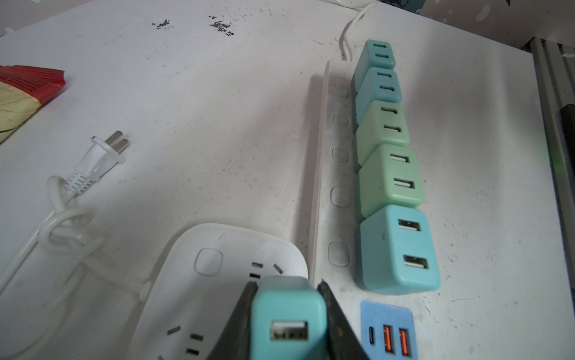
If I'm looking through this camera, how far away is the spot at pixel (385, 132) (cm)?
14.4 cm
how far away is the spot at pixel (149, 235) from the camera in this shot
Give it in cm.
17.0 cm
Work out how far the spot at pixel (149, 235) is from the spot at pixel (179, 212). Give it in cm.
2.8 cm
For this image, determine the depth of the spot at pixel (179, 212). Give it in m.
0.182 m
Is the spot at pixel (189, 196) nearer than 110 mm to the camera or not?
no
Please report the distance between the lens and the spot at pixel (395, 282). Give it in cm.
10.1 cm
